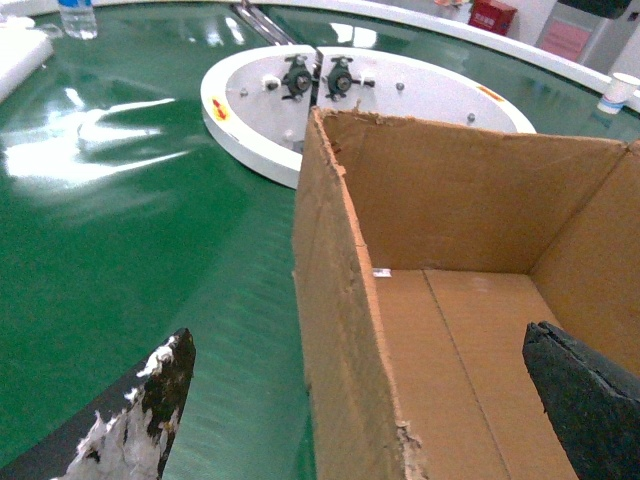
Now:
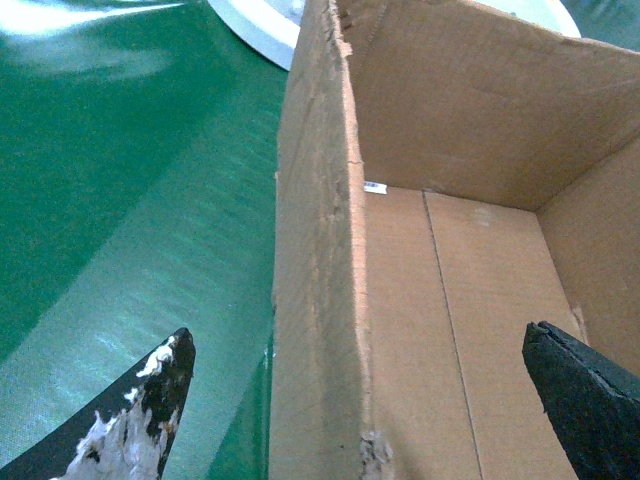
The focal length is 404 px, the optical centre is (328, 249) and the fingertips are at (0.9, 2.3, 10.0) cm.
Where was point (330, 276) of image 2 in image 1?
[355, 331]
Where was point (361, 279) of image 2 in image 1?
[378, 322]
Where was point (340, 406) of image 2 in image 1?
[378, 417]
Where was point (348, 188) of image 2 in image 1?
[358, 263]
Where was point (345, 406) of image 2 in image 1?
[382, 415]
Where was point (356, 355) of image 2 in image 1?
[384, 373]
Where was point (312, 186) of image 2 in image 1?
[330, 271]
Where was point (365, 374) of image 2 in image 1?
[392, 384]
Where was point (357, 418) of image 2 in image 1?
[392, 416]
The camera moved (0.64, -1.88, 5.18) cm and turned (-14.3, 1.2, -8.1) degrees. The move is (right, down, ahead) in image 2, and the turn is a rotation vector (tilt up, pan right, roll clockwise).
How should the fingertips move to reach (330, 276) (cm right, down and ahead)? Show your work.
In image 1: (355, 331)
Lens distortion: small
With the camera's turn undone = (355, 331) rotated by (14.3, -1.2, 8.1) degrees = (342, 232)
Parallax in y = 232 - 276 = -44 px
Pixels from centre = 232 - 249 = -17 px
Depth = (focal length * move down - pixels from centre * move ahead) / parallax = (404 * (-1.88) - (-17) * 5.18) / (-44) = (-759.52 - (-88.06)) / (-44) = -671.46 / (-44) = 15.3 cm
Right of the camera = (x - centre x) * depth / focal length = (330 - 328) * 15.3 / 404 = 0.1 cm
Down from the camera = (y - centre y) * depth / focal length = (276 - 249) * 15.3 / 404 = 1.0 cm
Offset = (right, down, depth) - fingertips = (0.1, 1.0, 15.3) - (0.9, 2.3, 10.0) = (-0.8, -1.3, 5.3) cm
Is that point where the fingertips would close? no
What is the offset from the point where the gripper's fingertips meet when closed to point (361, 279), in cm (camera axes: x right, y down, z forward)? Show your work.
In image 1: (378, 322)
Lens distortion: small
With the camera's turn undone = (378, 322) rotated by (14.3, -1.2, 8.1) degrees = (365, 226)
Parallax in y = 226 - 279 = -53 px
Pixels from centre = 226 - 249 = -23 px
Depth = (focal length * move down - pixels from centre * move ahead) / parallax = (404 * (-1.88) - (-23) * 5.18) / (-53) = (-759.52 - (-119.14)) / (-53) = -640.38 / (-53) = 12.1 cm
Right of the camera = (x - centre x) * depth / focal length = (361 - 328) * 12.1 / 404 = 1.0 cm
Down from the camera = (y - centre y) * depth / focal length = (279 - 249) * 12.1 / 404 = 0.9 cm
Offset = (right, down, depth) - fingertips = (1.0, 0.9, 12.1) - (0.9, 2.3, 10.0) = (0.1, -1.4, 2.1) cm
Is that point where the fingertips would close? no
